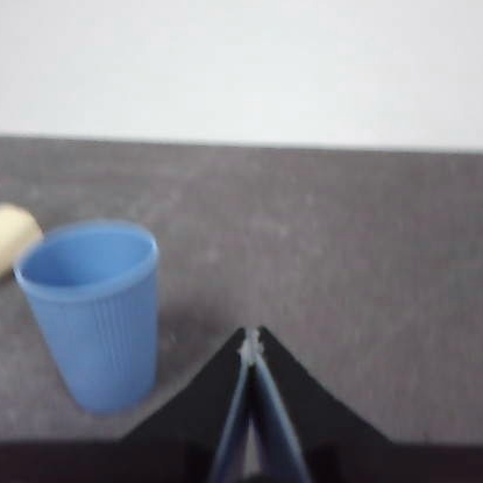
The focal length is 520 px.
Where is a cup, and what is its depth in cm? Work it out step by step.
Position in the image: (89, 278)
Edge pixels: (70, 226), (147, 392)
Apparent size = sqrt((147 - 70)^2 + (392 - 226)^2) = 183 px
True size: about 12.2 cm
Depth = focal length * true size / apparent size = 520 * 12.2 / 183 = 34.7 cm
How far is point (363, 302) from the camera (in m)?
0.441
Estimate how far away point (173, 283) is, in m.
0.478
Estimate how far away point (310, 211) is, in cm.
59.4
